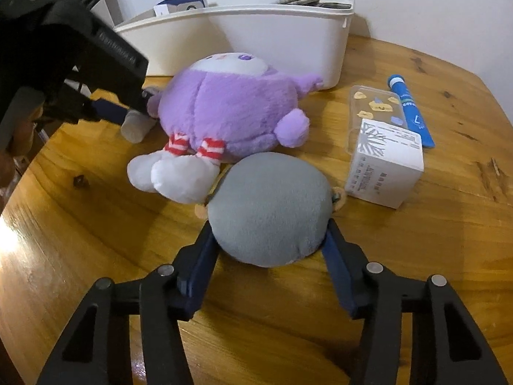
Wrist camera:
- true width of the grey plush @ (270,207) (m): 0.057
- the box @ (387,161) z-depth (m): 0.106
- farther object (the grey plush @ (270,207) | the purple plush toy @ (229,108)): purple plush toy
